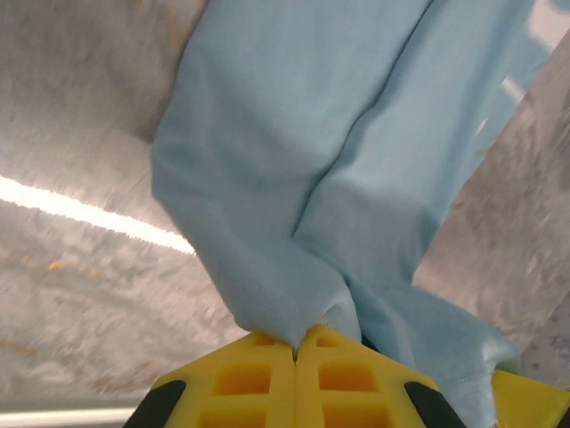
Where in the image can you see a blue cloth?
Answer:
column 303, row 178
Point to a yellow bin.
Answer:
I don't see a yellow bin.
